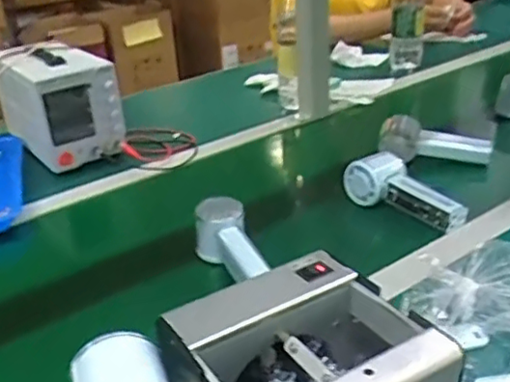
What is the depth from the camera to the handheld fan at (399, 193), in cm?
75.7
